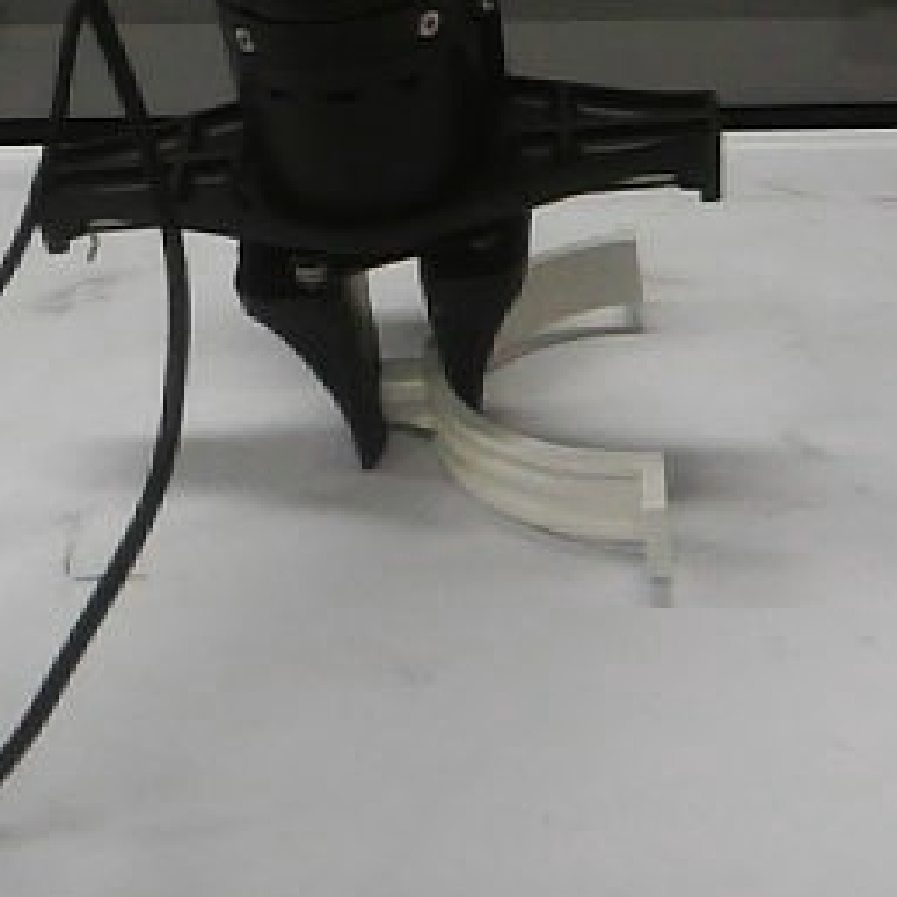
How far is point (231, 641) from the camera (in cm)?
38.1
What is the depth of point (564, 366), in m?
0.496
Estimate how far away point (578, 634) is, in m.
0.382
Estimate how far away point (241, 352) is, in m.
0.507
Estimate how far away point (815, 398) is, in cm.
47.5
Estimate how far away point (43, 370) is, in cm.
49.8
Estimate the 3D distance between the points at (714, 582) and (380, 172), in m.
0.124
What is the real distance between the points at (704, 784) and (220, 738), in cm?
9.8
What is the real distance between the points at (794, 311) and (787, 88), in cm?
16.1
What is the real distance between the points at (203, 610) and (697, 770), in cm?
11.9
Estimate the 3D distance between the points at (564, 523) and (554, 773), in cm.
7.7
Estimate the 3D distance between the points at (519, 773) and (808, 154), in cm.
35.2
